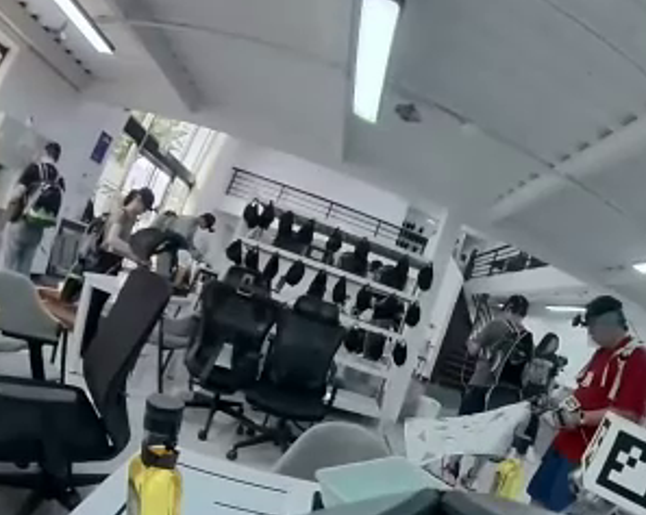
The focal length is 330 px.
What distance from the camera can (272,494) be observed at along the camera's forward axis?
472mm

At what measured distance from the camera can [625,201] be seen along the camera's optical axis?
217.8 cm

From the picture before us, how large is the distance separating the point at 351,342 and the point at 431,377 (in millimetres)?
2131

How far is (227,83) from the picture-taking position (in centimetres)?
353.8

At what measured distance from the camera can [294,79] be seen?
3069 millimetres

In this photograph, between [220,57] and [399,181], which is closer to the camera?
[220,57]

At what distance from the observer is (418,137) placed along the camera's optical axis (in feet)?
10.325

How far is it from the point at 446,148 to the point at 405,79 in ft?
2.988

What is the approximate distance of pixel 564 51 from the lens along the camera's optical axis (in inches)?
58.18

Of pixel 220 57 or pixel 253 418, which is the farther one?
pixel 220 57

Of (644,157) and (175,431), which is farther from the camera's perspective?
(644,157)

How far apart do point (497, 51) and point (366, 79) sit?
2.741ft

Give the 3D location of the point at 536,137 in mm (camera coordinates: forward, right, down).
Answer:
(2285, 1619, -1060)

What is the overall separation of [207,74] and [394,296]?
3018 millimetres

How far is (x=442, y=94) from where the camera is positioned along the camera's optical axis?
241.8 cm

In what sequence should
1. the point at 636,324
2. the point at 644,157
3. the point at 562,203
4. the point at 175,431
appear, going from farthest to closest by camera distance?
the point at 636,324, the point at 562,203, the point at 644,157, the point at 175,431

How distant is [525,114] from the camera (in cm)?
212.6

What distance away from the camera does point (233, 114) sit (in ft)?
13.472

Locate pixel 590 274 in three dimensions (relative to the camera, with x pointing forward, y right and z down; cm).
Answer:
(348.9, 354.3, 7.2)

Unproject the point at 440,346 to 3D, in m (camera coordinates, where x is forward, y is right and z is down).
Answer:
(4.570, 1.722, 1.316)

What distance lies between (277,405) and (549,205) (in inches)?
127.09

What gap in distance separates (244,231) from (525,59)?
276.9 cm

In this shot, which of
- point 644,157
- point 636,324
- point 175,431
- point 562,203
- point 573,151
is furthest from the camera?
point 636,324
